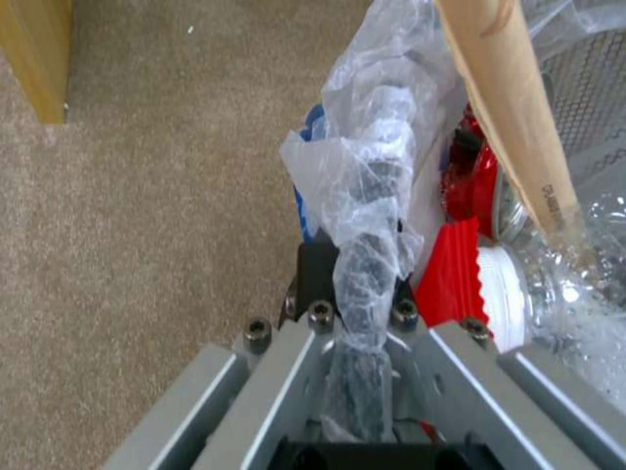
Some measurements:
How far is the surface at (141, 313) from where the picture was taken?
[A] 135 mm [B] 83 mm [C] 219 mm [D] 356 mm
D

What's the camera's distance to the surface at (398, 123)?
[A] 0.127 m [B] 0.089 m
A

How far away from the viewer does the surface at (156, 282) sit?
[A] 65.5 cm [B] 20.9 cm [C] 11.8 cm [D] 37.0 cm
D

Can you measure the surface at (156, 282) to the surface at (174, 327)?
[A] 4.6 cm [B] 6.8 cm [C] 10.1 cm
A

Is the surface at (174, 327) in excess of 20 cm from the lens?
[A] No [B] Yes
B

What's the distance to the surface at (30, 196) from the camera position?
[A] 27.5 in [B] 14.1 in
B

